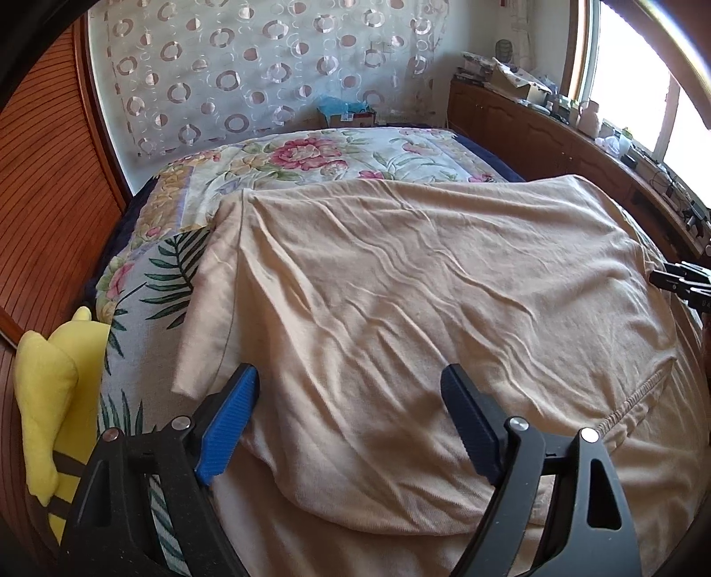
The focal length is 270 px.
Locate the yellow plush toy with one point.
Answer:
(49, 391)

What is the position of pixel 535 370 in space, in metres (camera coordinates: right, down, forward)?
(0.103, 0.040, 0.123)

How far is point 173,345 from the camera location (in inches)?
5.28

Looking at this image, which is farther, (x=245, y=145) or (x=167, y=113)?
(x=167, y=113)

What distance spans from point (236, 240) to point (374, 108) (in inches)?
74.85

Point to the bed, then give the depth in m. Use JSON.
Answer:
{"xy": [311, 156], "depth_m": 0.881}

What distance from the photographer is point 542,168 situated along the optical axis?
43.93 inches

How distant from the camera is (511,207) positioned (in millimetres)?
200

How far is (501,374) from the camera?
11.8cm

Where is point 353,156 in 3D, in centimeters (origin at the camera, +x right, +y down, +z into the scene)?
(1.5, -50.5, 88.1)

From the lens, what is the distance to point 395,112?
1597mm

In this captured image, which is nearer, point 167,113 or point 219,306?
point 219,306

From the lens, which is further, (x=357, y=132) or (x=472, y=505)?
(x=357, y=132)

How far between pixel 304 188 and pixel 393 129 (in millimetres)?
1185

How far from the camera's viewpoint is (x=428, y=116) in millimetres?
1662

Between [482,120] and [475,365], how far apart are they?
196.6 centimetres

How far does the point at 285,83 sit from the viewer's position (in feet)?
4.243

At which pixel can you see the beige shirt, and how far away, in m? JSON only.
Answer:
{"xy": [422, 311], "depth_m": 0.140}

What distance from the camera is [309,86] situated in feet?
4.431

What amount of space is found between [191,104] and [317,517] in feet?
6.424
